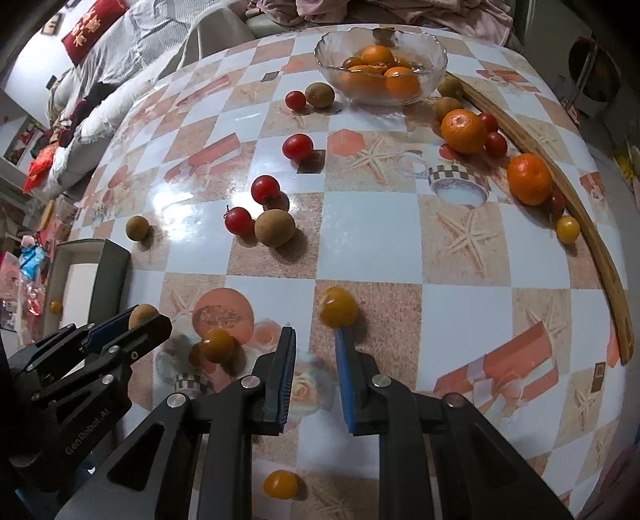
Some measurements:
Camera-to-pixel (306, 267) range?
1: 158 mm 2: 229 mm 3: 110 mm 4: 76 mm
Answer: 1
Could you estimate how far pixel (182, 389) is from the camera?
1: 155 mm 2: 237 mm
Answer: 1
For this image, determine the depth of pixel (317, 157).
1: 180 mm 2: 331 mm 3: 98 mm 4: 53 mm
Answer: 1
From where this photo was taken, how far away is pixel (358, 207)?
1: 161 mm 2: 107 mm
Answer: 1
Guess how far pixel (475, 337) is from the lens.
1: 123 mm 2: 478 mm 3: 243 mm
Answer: 1
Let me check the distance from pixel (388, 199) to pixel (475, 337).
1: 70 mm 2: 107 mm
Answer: 2
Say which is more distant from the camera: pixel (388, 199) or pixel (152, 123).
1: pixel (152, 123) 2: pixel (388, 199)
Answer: 1
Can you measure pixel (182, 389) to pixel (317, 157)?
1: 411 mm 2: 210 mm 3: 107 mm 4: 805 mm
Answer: 2
